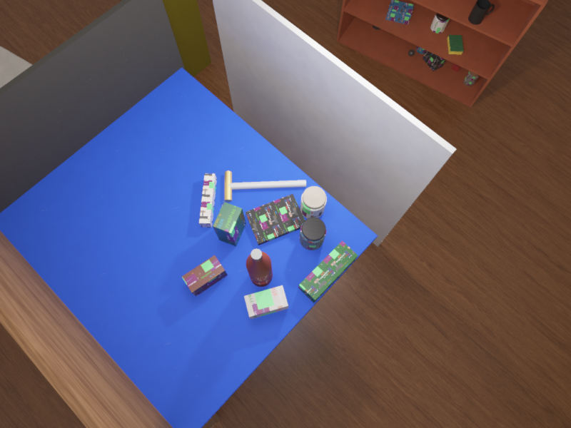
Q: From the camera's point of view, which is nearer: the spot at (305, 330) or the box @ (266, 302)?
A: box @ (266, 302)
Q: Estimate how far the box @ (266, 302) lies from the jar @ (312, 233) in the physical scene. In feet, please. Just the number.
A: 0.9
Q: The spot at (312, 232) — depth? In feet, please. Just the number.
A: 4.6
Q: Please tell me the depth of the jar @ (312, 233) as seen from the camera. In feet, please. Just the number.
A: 4.6
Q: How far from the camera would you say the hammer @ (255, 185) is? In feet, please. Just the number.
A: 5.1
